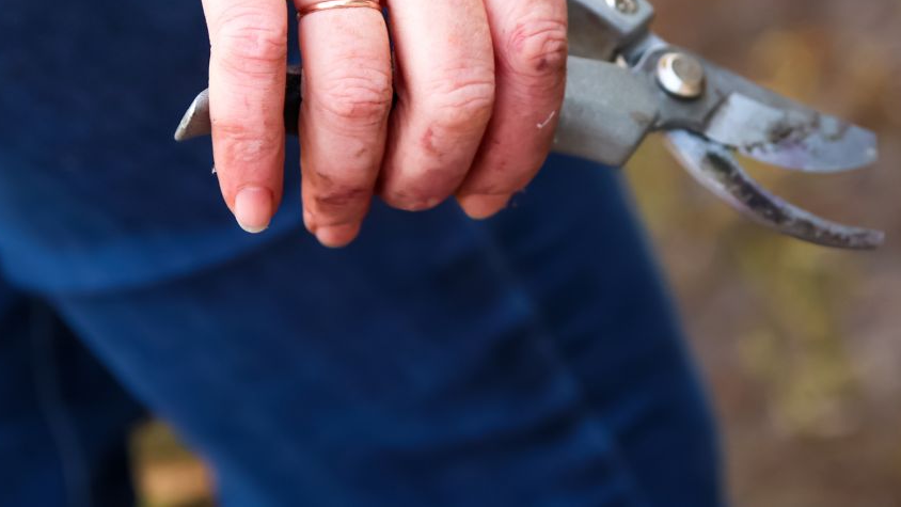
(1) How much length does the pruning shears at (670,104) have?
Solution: 17.8 cm
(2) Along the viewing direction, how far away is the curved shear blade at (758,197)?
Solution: 62.4 cm
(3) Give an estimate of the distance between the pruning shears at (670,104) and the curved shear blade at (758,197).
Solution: 3.4 cm
